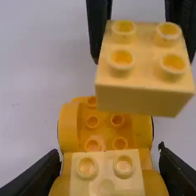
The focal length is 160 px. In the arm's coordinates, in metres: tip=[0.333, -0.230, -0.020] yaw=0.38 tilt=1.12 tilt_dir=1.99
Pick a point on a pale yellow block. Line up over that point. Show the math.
Pale yellow block: at (107, 175)
Spot straight below the gripper: (110, 157)
Offset right in the image ≈ 0.000 m
Offset up in the image ≈ -0.015 m
Image right, in the arm's axes = (cos(yaw), sin(yaw)) = (cos(0.38), sin(0.38)) = (0.929, 0.371)
Image up, in the arm's axes = (-sin(yaw), cos(yaw)) = (-0.371, 0.929)
Move = offset right × image right + offset up × image up = 0.000 × (0.929, 0.371) + (-0.015) × (-0.371, 0.929) = (0.006, -0.014) m
Goal = tip + move = (0.333, -0.230) + (0.006, -0.014) = (0.339, -0.244) m
Length of the move = √(0.006² + (-0.014)²) = 0.015 m
Already lined up (within 0.02 m)? 0.015 < 0.02, so yes
